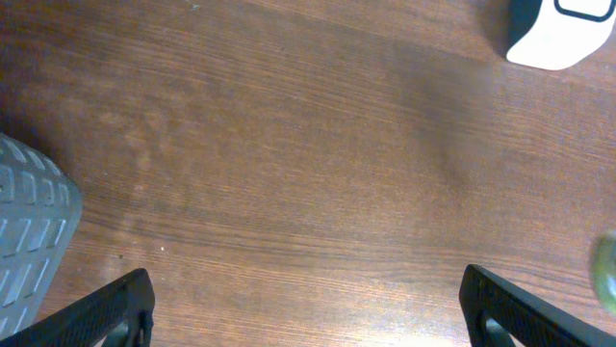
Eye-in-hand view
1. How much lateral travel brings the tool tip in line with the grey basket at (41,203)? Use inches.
With respect to the gripper tips, the lateral displacement of the grey basket at (41,203) is 7 in to the left.
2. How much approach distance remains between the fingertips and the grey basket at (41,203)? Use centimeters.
Along where the gripper points, the separation between its tips and the grey basket at (41,203) is 11 cm.
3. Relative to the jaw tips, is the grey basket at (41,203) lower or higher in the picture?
The grey basket at (41,203) is higher in the picture.
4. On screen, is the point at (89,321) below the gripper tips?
Yes.
